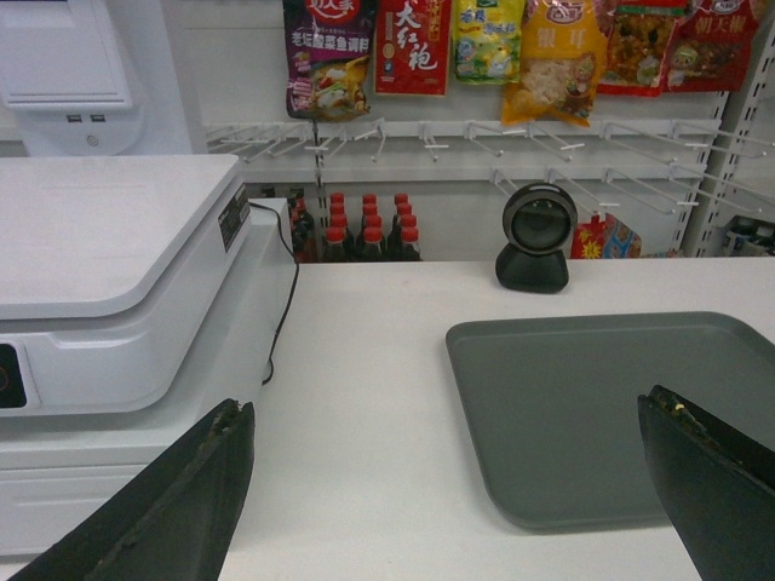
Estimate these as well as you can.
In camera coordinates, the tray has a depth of 39.2cm.
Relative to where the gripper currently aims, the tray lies 13.1cm to the right and 24.2cm down.
